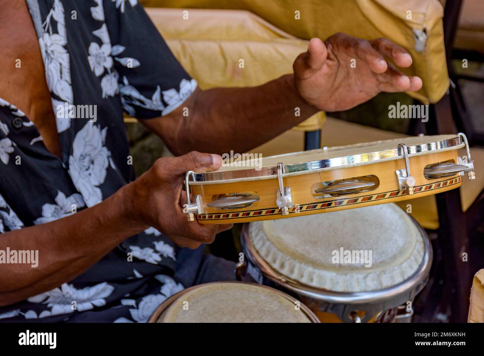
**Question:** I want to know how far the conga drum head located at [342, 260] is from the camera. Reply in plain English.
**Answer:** It's roughly 739 mm from the lens.

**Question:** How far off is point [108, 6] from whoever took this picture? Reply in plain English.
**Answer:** 806 mm, roughly.

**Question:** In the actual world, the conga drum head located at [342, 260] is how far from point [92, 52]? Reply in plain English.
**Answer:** 340 mm or so.

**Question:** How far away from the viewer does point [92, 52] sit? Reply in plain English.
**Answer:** Somewhere near 801 mm.

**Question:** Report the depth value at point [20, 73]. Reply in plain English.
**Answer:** Looks like 737 mm.

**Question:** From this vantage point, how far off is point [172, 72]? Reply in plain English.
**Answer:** The depth is 846 mm.

